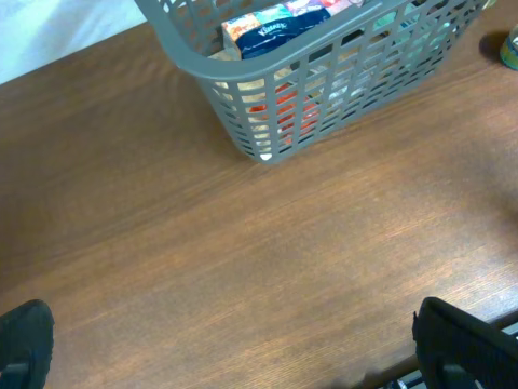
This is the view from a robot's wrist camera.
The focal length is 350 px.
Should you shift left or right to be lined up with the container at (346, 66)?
Right.
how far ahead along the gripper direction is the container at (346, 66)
About 344 millimeters.
